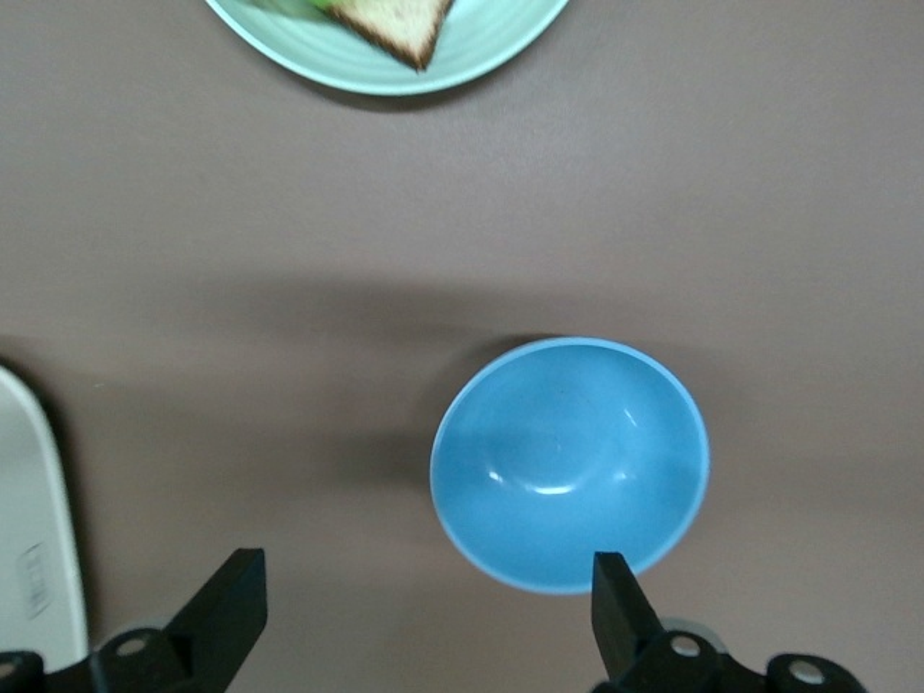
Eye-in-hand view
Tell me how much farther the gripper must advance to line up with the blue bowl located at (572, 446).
152 mm
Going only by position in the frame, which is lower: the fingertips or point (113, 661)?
Point (113, 661)
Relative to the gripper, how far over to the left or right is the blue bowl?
Right by 70 mm
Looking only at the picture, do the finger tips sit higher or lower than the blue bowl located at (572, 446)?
Lower
